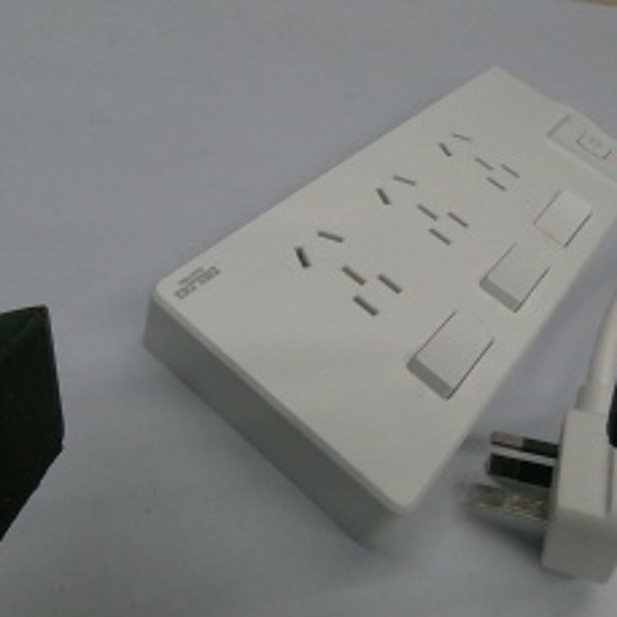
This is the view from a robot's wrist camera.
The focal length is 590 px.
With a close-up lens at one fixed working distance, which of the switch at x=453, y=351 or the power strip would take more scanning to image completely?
the power strip
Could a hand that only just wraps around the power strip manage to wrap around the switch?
yes
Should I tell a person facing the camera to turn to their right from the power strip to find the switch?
no
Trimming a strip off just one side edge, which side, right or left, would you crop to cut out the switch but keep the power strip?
right
